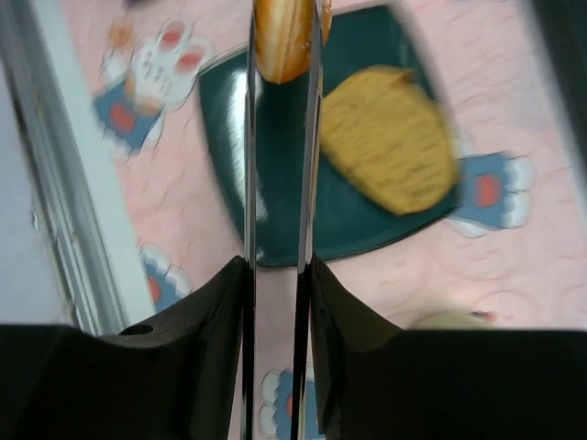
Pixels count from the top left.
Input: the depth at the spot at (88, 314)? A rough figure will do.
Output: approximately 32 centimetres
Input: Compute the depth of the spot at (127, 153) in camera coordinates. A rough figure will do.
Output: approximately 32 centimetres
Input: The spot at (15, 168) vs the spot at (232, 95), which is nearer the lens?
Output: the spot at (232, 95)
Input: Is the spot at (296, 188) at less than 60 centimetres from the camera? Return a boolean.
Output: true
Input: Checking: how far is the spot at (127, 153) from the spot at (306, 410)? A rough figure will do.
Output: approximately 27 centimetres
Input: Not the pixel distance, the real one: how far is the spot at (15, 168) from the spot at (232, 95)? A rough figure will do.
Output: approximately 22 centimetres
